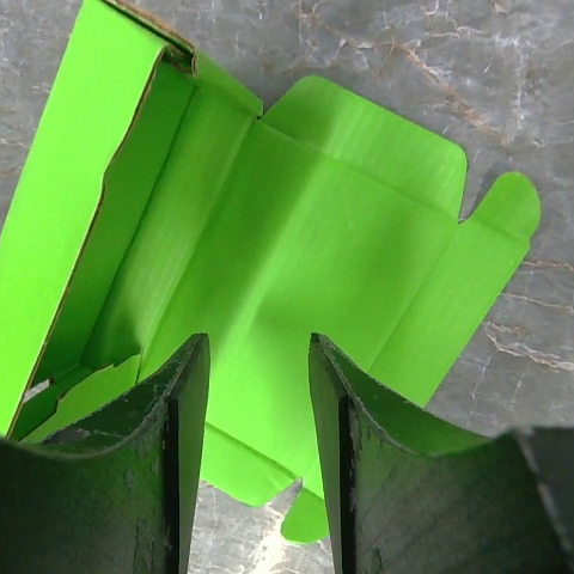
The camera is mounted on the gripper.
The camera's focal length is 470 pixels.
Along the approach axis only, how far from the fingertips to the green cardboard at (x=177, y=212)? 5.3 cm.
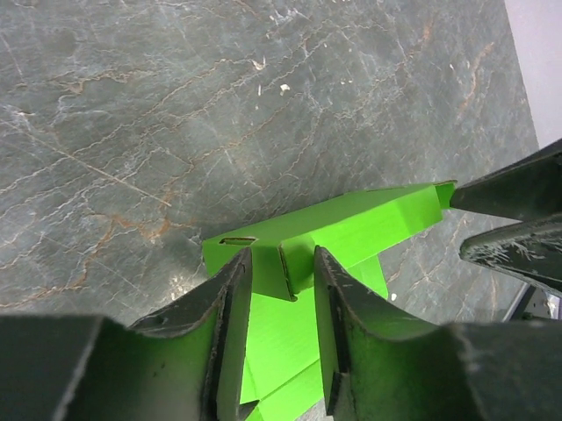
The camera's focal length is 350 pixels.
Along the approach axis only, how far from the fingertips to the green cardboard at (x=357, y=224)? 2.2 cm.
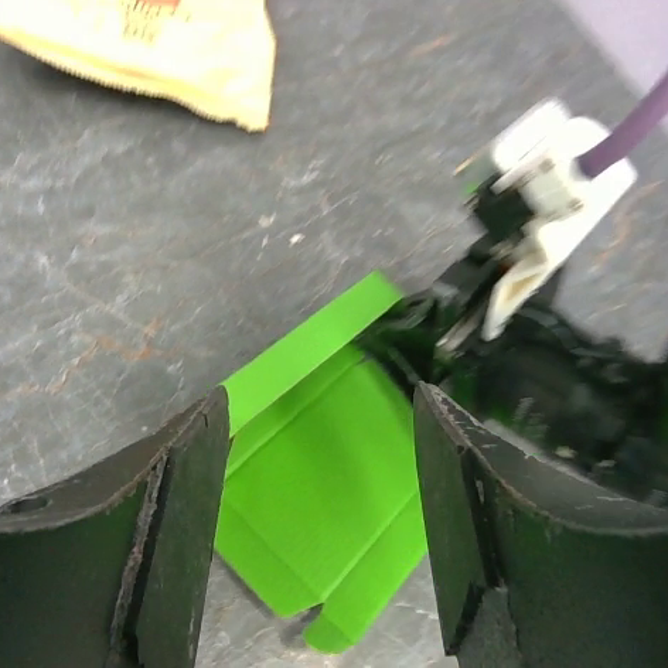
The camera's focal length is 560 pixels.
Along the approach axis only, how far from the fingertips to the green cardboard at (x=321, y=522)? 3.1 cm.
